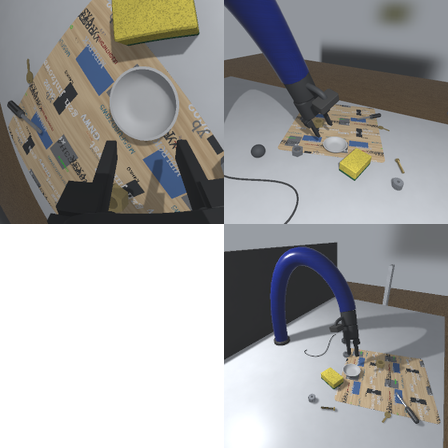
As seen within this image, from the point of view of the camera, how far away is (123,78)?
0.655 feet

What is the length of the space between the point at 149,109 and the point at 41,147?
0.238 metres

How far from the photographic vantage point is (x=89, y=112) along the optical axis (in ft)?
0.828

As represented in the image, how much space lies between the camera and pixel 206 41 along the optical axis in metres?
0.158

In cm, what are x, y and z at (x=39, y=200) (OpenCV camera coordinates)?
(-18.6, 22.0, 39.4)

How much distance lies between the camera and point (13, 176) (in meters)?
2.352

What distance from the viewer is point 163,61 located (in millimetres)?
187

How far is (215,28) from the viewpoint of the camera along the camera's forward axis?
150 mm

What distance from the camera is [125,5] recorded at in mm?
165

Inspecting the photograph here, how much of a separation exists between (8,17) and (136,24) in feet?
1.215

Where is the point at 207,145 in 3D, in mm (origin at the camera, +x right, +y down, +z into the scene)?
(103, 38, 176)

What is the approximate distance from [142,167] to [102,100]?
0.101 meters

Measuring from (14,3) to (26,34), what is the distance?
12.6 cm

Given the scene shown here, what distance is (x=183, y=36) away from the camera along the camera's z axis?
16.6 cm

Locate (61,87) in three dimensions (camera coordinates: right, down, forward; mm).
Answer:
(-79, -37, 275)

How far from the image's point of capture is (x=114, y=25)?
6.91 inches
